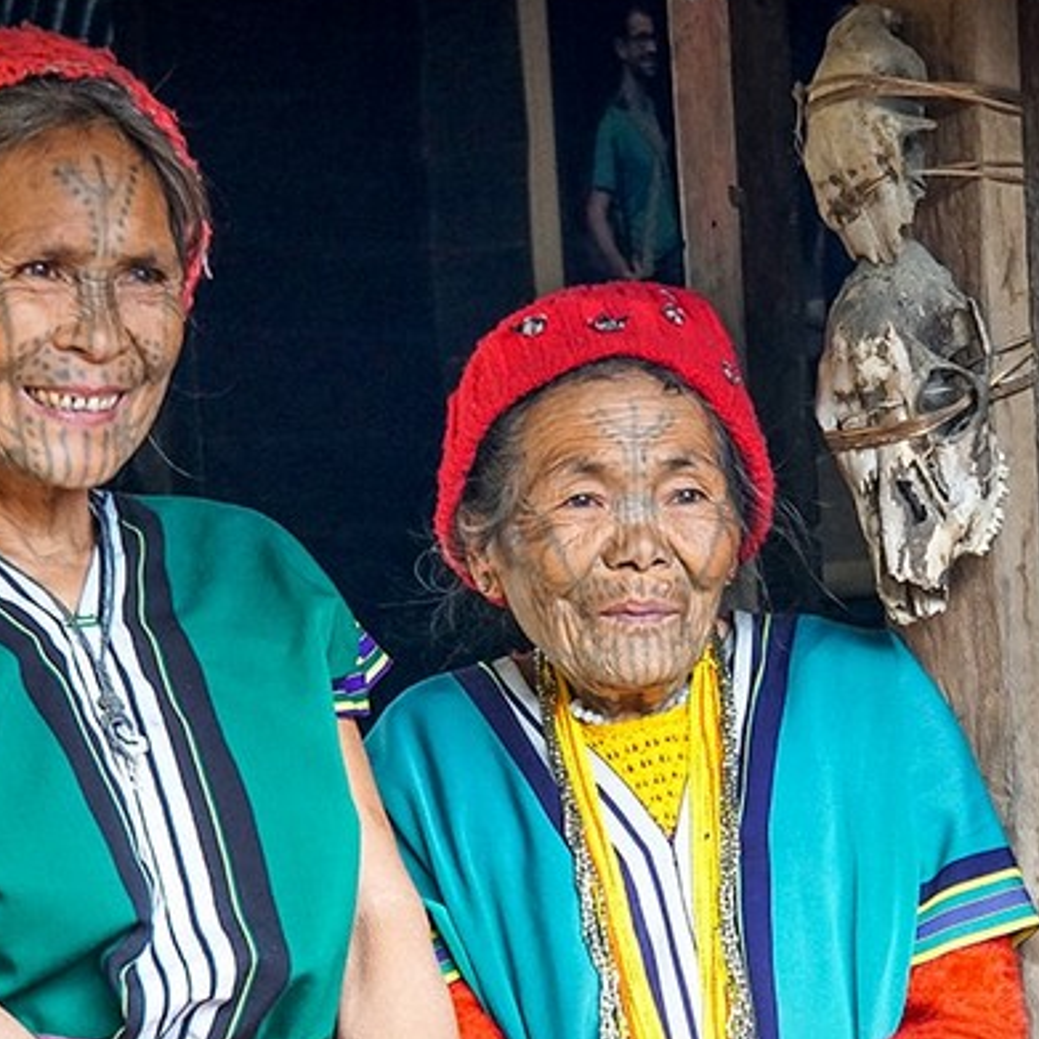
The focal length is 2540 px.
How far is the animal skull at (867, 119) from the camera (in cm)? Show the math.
Endpoints: (870, 5), (870, 263)
True span ~ 29.4 cm
Apparent span = 263 - 5 = 258 px
Distance from the camera = focal length * true span / apparent span = 2540 * 29.4 / 258 = 289.4 cm
